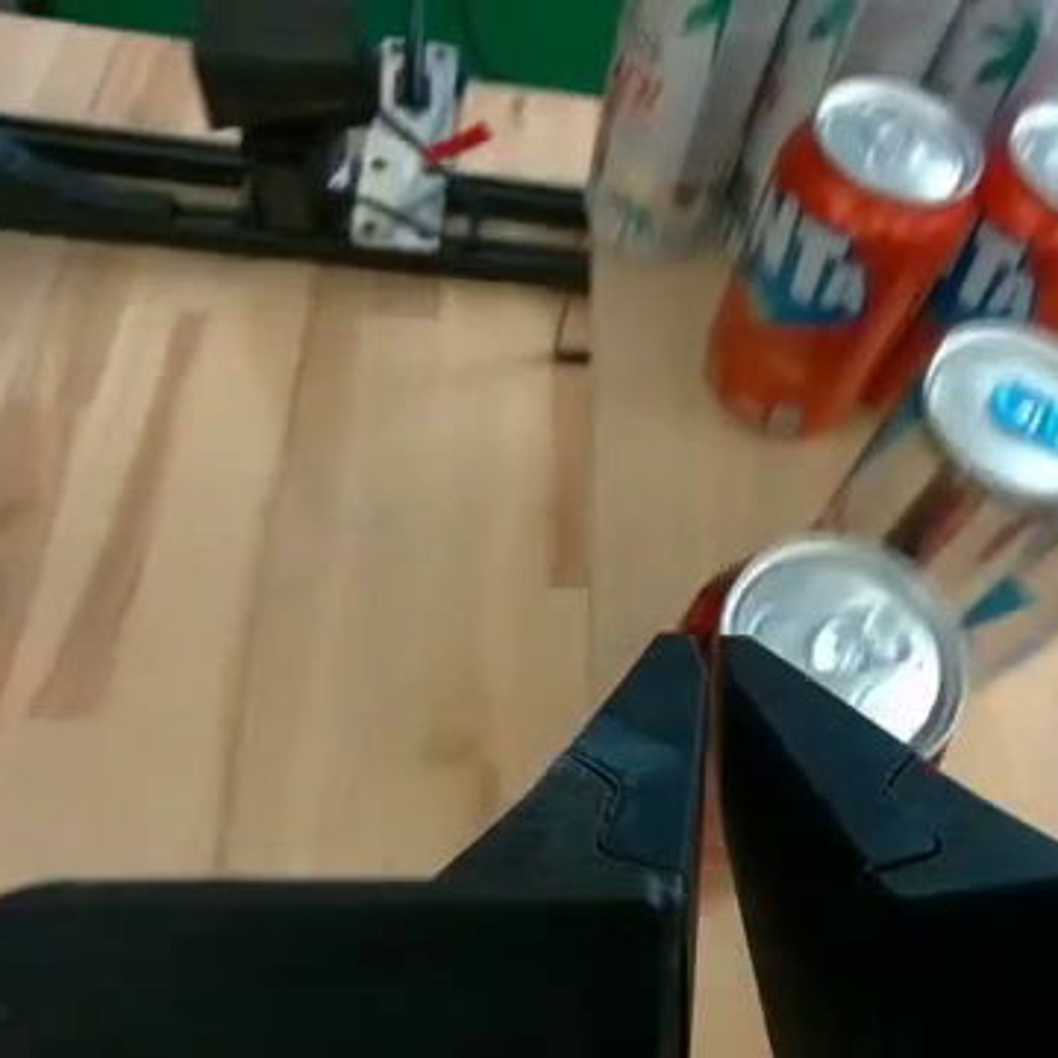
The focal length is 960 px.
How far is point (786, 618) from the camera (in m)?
0.20
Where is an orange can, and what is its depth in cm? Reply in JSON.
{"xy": [865, 210], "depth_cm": 28.3}
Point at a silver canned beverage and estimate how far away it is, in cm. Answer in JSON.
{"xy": [988, 456], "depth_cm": 22.1}
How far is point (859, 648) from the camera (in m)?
0.20
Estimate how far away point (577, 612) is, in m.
0.49
